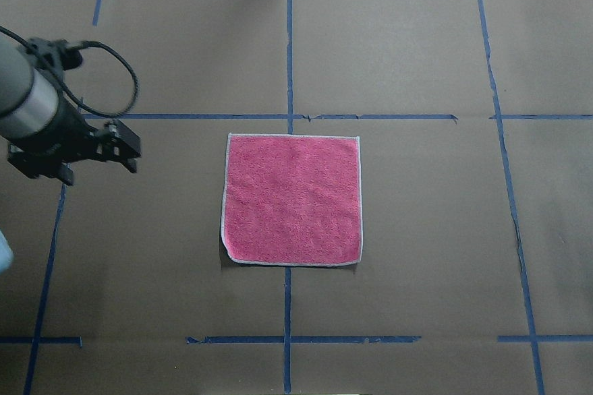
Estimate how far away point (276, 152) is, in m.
0.868
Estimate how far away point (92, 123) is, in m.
0.890
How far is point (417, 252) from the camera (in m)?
0.811
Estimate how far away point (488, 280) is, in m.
0.791
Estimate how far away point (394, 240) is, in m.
0.818
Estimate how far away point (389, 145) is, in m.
0.881
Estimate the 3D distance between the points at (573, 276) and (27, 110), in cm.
83.6
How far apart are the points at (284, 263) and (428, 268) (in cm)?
24.3
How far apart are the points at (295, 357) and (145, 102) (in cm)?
53.8
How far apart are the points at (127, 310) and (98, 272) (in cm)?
8.4
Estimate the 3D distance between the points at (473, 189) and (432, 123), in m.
0.147
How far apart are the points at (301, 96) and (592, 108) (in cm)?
55.9
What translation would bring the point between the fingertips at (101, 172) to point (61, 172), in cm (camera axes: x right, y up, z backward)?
-4.4, 0.0, 2.4
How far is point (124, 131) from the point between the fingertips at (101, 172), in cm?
10.7
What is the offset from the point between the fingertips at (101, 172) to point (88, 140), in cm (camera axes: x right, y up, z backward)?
2.6, 3.8, 9.9
